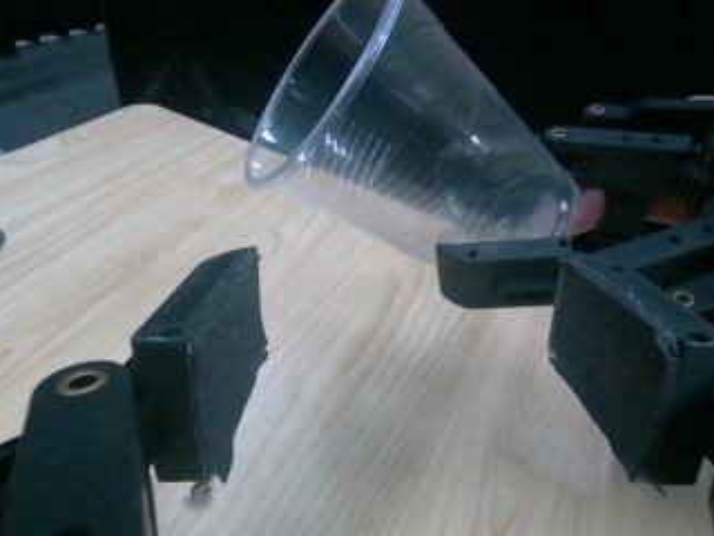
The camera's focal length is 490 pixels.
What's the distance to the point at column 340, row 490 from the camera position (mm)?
248 millimeters
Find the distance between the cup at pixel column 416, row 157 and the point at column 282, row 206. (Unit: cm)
31.0 centimeters
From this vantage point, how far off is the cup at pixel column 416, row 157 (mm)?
126 millimeters
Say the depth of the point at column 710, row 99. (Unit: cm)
17.7 centimeters
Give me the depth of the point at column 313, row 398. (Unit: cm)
28.6 centimeters
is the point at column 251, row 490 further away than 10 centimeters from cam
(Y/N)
Y
